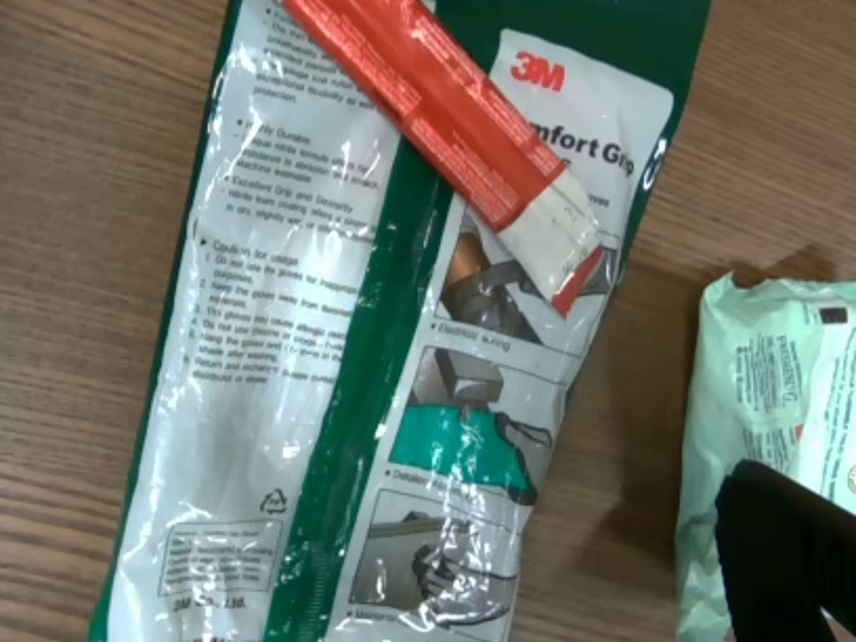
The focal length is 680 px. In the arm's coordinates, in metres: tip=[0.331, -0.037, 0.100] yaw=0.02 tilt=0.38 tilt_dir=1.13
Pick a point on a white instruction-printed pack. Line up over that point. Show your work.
White instruction-printed pack: at (370, 357)
Going straight down, the gripper lands at: (300, 342)
Error right in the picture ≈ 0.021 m
Error up in the picture ≈ -0.005 m
Picture right, in the arm's axes = (cos(yaw), sin(yaw)) = (cos(0.02), sin(0.02)) = (1.000, 0.020)
Picture up, in the arm's axes = (-sin(yaw), cos(yaw)) = (-0.020, 1.000)
Move = error right · picture right + error up · picture up = 0.021 · (1.000, 0.020) + (-0.005) · (-0.020, 1.000) = (0.021, -0.005) m
New position = tip + move = (0.331, -0.037) + (0.021, -0.005) = (0.352, -0.042) m
Distance to move = √(0.021² + (-0.005)²) = 0.022 m
Lined up to begin with (within 0.02 m)? 0.022 ≥ 0.02, so no
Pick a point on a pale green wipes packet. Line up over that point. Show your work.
Pale green wipes packet: at (798, 338)
Going straight down, the gripper lands at: (300, 342)
Error right in the picture ≈ 0.150 m
Error up in the picture ≈ -0.001 m
Picture right, in the arm's axes = (cos(yaw), sin(yaw)) = (cos(0.02), sin(0.02)) = (1.000, 0.020)
Picture up, in the arm's axes = (-sin(yaw), cos(yaw)) = (-0.020, 1.000)
Move = error right · picture right + error up · picture up = 0.150 · (1.000, 0.020) + (-0.001) · (-0.020, 1.000) = (0.150, 0.002) m
New position = tip + move = (0.331, -0.037) + (0.150, 0.002) = (0.481, -0.035) m
Distance to move = √(0.150² + 0.002²) = 0.150 m
Lined up to begin with (within 0.02 m)? 0.150 ≥ 0.02, so no
